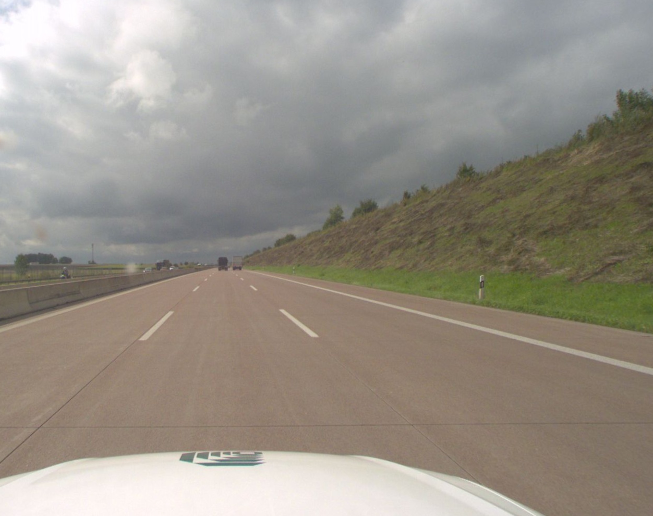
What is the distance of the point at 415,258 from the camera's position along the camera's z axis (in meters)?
41.1

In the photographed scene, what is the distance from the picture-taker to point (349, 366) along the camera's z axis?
24.7 feet

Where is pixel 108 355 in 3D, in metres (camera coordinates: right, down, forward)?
(-3.68, 1.61, 7.87)

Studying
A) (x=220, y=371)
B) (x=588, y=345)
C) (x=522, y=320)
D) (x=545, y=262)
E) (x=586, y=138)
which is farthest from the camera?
(x=586, y=138)

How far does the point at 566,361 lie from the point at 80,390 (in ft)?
22.8

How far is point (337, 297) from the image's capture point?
2173cm

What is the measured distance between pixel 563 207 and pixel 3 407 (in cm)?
3081

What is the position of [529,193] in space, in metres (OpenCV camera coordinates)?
(13.08, -4.37, 38.62)

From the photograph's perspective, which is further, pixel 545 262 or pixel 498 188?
pixel 498 188

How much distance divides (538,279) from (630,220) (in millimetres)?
4121

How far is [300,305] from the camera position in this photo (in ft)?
58.6

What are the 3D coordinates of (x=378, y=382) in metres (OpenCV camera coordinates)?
(0.57, 1.56, 6.74)

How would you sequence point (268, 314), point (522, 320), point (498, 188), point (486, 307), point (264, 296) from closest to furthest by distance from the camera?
point (522, 320), point (268, 314), point (486, 307), point (264, 296), point (498, 188)

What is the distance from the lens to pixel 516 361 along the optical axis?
27.3ft

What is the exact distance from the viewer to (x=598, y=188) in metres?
30.2

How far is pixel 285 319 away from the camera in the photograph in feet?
44.6

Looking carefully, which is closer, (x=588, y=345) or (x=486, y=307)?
(x=588, y=345)

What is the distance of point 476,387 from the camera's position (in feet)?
21.6

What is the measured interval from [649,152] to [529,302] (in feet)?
52.3

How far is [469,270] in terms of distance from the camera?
30805mm

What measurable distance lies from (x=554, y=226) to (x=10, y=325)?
2516 centimetres

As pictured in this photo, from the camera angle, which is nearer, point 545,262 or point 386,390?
point 386,390

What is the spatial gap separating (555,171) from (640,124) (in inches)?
207
